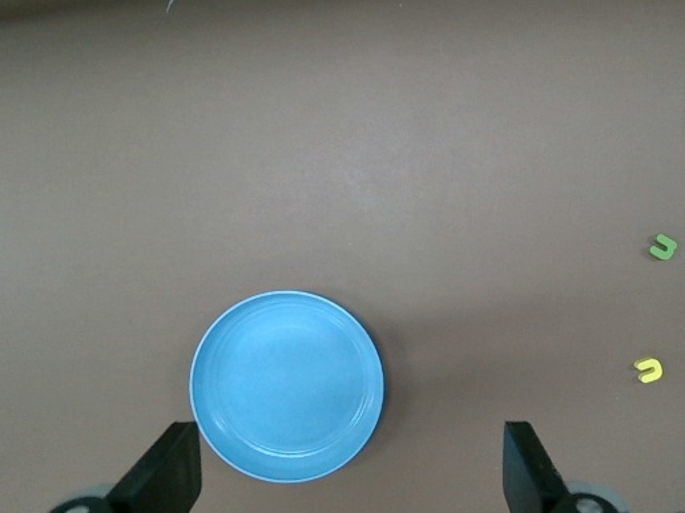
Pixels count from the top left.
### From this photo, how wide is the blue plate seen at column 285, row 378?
19.6 centimeters

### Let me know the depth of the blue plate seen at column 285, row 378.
54.2 centimeters

